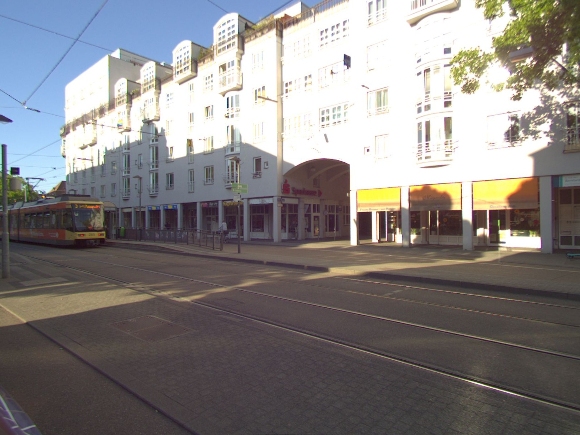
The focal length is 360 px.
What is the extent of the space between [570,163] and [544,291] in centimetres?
1151

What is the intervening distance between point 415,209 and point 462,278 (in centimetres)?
1202

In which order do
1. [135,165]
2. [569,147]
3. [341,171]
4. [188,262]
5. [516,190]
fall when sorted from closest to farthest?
[188,262]
[569,147]
[516,190]
[341,171]
[135,165]

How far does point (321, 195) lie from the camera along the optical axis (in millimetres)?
31543

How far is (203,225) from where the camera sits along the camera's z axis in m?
38.2

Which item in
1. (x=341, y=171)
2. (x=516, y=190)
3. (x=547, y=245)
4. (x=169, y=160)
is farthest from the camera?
(x=169, y=160)

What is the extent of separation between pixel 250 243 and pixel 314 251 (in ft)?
31.5

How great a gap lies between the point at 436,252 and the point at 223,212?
18989 mm

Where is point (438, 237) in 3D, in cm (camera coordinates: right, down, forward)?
(921, 122, 2251)

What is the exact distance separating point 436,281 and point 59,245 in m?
22.7

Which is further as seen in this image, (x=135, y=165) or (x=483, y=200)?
(x=135, y=165)

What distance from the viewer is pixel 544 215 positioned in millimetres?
19154

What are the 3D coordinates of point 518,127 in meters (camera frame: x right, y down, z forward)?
(10.80, -4.16, 17.21)

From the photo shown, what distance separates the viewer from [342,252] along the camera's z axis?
19.0 m

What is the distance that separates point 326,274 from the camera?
1089 cm

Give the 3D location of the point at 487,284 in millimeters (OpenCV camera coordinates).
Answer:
(4472, 1466, 8242)

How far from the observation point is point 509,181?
1744 cm

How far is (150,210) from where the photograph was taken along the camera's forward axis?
39.8 m

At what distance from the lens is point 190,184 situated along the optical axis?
34673 mm

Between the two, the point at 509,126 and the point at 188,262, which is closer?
the point at 188,262

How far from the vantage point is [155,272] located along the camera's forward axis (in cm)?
1173

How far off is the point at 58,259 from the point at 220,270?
9.49 meters

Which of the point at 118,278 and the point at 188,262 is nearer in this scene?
the point at 118,278
